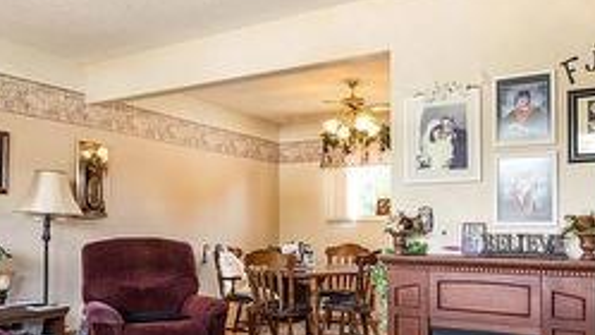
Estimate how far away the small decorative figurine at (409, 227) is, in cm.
314.0
